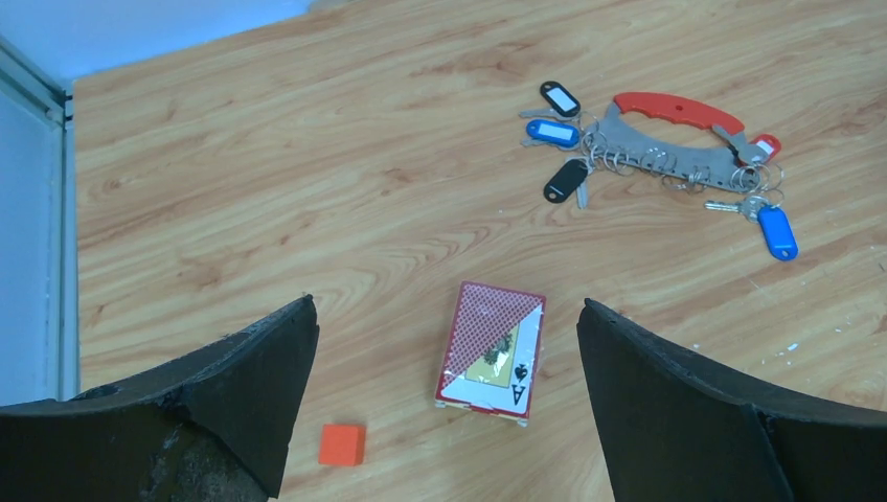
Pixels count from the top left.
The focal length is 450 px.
Q1. For a two-finger grasp, how wide is the orange block? No need to be exact.
A1. 30 mm.

Q2. Which sits further from the lens, the blue-tagged key or the orange block?
A2. The blue-tagged key.

